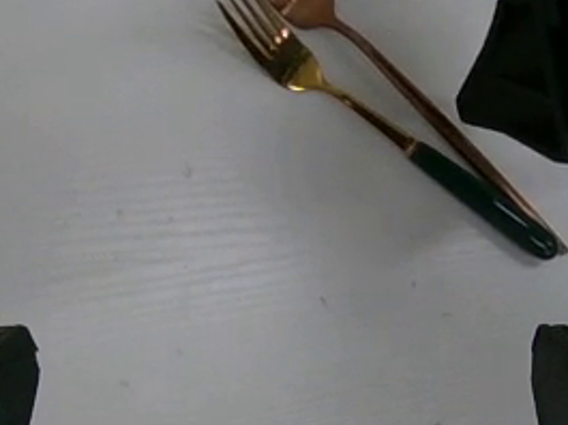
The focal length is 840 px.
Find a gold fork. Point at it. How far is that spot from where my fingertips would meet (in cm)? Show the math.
Where the fingertips would meet: at (277, 344), depth ≈ 14.9 cm
Gold fork: at (258, 26), depth ≈ 37.2 cm
Forward = object depth − fingertip depth = 37.2 − 14.9 = 22.3 cm
Right of the fingertips ≈ -1.7 cm
Down from the fingertips ≈ -11.6 cm
Straight-line distance = √(forward² + right² + down²) = √(22.3² + (-1.7)² + (-11.6)²) = 25.2 cm
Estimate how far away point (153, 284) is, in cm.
33.8
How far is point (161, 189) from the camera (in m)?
0.346
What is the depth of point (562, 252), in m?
0.397
